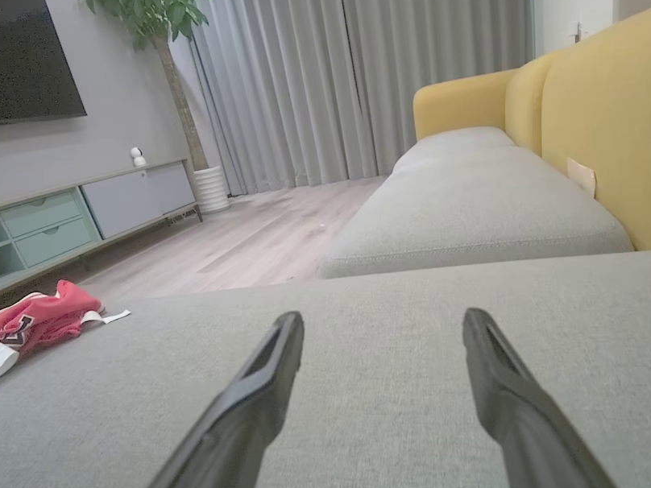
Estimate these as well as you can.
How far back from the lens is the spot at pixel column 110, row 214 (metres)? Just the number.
2.59

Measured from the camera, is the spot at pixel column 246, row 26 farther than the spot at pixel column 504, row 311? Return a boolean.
true

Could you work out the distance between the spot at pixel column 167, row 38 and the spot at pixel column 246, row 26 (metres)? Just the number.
0.78

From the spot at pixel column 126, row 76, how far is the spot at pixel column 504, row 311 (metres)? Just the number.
3.77

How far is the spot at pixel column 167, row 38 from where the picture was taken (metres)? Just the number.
3.54

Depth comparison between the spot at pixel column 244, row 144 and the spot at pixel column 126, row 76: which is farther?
spot at pixel column 244, row 144

